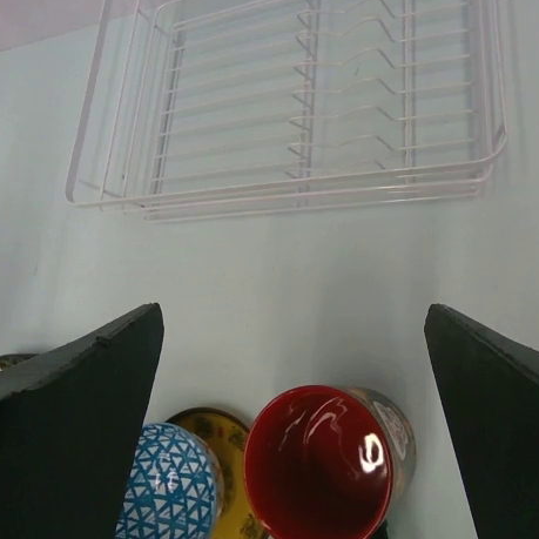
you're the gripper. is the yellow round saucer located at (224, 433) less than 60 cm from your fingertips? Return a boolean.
true
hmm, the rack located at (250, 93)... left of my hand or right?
From the hand's current position, the rack located at (250, 93) is to the left.
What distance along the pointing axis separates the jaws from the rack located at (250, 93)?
Moving straight along its axis, the tool tip reaches the level of the rack located at (250, 93) after 41.1 cm.
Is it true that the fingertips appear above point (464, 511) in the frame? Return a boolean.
True.
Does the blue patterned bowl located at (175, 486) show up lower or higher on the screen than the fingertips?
The blue patterned bowl located at (175, 486) is lower in the camera image.
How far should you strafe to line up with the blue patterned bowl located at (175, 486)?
To line the gripper up with the blue patterned bowl located at (175, 486), it needs to move 9.6 cm to the left.
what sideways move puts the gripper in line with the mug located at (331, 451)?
The side-to-side move that centers the gripper on the mug located at (331, 451) is 3.1 cm to the right.
